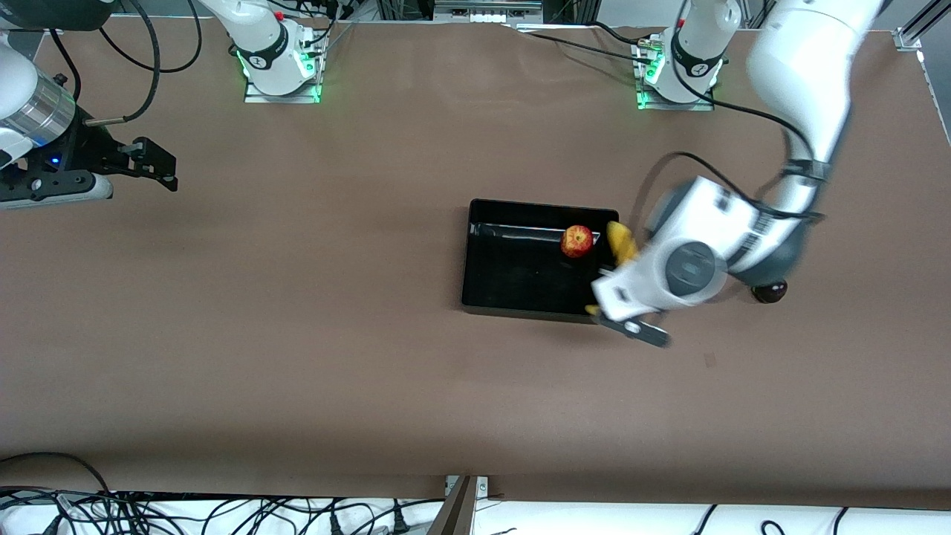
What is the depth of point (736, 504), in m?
0.959
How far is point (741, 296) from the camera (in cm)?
108.9
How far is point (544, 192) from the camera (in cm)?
117.6
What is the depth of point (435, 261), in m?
1.119
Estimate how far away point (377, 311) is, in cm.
108.0
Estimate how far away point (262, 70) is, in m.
1.196
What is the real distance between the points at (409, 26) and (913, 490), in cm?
156.8
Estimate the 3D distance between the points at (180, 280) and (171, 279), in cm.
2.2
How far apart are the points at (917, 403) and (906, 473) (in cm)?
14.9
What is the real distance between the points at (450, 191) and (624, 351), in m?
0.545
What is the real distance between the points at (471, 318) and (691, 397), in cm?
49.3
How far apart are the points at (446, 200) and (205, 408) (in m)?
0.690
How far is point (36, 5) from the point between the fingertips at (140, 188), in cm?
30.0
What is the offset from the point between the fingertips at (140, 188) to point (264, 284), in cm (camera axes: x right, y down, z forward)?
0.8, 15.4, 39.6
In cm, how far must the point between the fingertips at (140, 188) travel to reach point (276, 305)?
43.2
